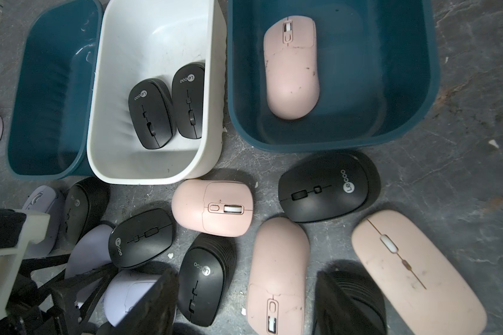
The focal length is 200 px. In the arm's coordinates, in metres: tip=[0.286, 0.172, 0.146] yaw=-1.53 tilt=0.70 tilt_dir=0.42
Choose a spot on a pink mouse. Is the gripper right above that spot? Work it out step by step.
Pink mouse: at (278, 280)
Spot straight below the gripper: (282, 241)
Gap right in the picture ≈ -0.003 m
Gap up in the picture ≈ -0.031 m
Picture right, in the arm's axes = (cos(yaw), sin(yaw)) = (cos(-1.53), sin(-1.53)) = (0.041, -0.999)
Picture up, in the arm's axes = (-sin(yaw), cos(yaw)) = (0.999, 0.041)
Move = gap right × picture right + gap up × picture up = -0.003 × (0.041, -0.999) + (-0.031) × (0.999, 0.041) = (-0.031, 0.002) m
New position = tip + move = (0.286, 0.172) + (-0.031, 0.002) = (0.255, 0.174) m
Length of the move = √((-0.031)² + 0.002²) = 0.031 m
Lined up (within 0.02 m)? 0.031 ≥ 0.02, so no
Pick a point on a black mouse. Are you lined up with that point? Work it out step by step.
Black mouse: at (205, 280)
Spot straight below the gripper: (282, 241)
Gap right in the picture ≈ -0.082 m
Gap up in the picture ≈ -0.042 m
Picture right, in the arm's axes = (cos(yaw), sin(yaw)) = (cos(-1.53), sin(-1.53)) = (0.041, -0.999)
Picture up, in the arm's axes = (-sin(yaw), cos(yaw)) = (0.999, 0.041)
Move = gap right × picture right + gap up × picture up = -0.082 × (0.041, -0.999) + (-0.042) × (0.999, 0.041) = (-0.045, 0.080) m
New position = tip + move = (0.286, 0.172) + (-0.045, 0.080) = (0.241, 0.252) m
Length of the move = √((-0.045)² + 0.080²) = 0.092 m
Lined up (within 0.02 m)? 0.092 ≥ 0.02, so no
